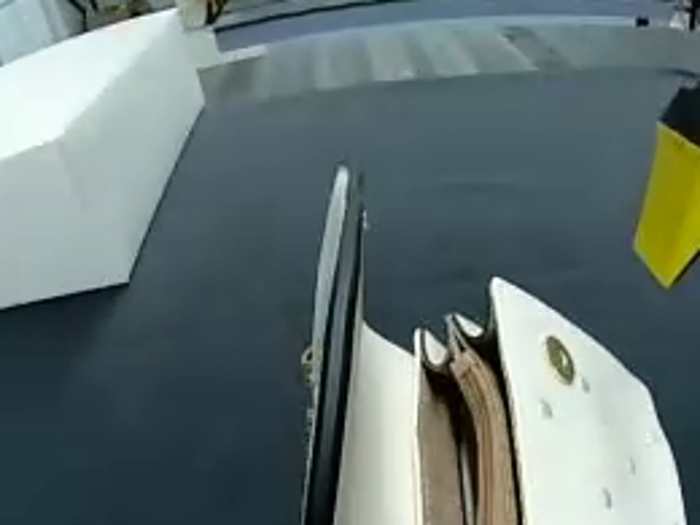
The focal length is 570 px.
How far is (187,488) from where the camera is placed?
0.302m

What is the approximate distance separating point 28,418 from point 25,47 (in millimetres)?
4643

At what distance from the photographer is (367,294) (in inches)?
16.01

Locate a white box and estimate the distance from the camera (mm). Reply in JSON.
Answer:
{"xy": [44, 170], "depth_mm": 392}

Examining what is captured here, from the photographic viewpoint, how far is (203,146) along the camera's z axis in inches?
25.39

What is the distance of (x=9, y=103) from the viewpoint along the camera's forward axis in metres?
0.499

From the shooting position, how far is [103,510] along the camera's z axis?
0.971 feet

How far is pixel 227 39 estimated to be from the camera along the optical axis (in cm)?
111.0

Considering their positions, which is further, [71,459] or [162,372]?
[162,372]

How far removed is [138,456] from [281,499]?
102mm

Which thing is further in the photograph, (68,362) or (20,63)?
(20,63)

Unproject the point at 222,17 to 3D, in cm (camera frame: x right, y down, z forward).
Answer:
(-27.6, -56.8, 119.3)

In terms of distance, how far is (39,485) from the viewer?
31.4 cm

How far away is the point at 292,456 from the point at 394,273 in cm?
16.4

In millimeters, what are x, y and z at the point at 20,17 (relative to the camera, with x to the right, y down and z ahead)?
(-2613, -2170, 3833)

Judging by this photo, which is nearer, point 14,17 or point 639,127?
point 639,127

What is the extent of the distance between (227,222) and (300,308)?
14.5 cm

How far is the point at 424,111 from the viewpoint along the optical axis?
62.9 cm
